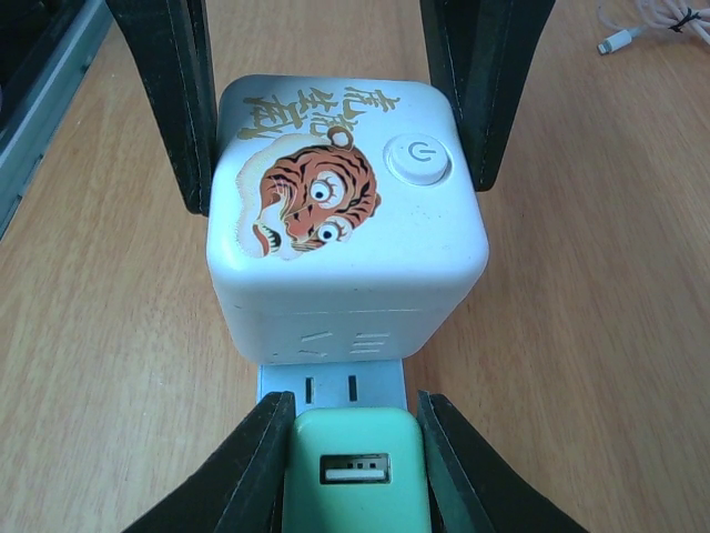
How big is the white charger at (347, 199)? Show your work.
Physical size ≈ 7.1 cm
Edges: (347, 79), (347, 361)
Apparent size = 361 - 79 = 282 px
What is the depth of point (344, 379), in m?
0.126
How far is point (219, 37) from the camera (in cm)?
28.2
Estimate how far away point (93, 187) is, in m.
0.214
